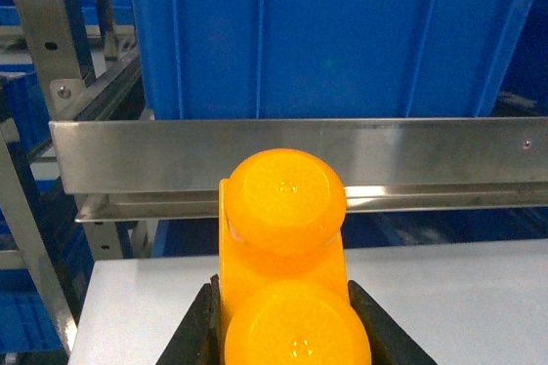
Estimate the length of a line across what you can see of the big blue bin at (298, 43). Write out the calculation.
Actual size ≈ 31.6 cm
Edge pixels: (139, 43), (516, 43)
Size in pixels = 516 − 139 = 377 px
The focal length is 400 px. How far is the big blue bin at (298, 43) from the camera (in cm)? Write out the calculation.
Distance = focal length × actual size ÷ size in pixels = 400 × 31.6 ÷ 377 = 33.5 cm
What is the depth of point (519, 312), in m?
0.41
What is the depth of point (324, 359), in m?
0.07
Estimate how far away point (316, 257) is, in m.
0.09
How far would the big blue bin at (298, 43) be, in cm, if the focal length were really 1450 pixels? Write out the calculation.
Distance = focal length × actual size ÷ size in pixels = 1450 × 31.6 ÷ 377 = 121.5 cm
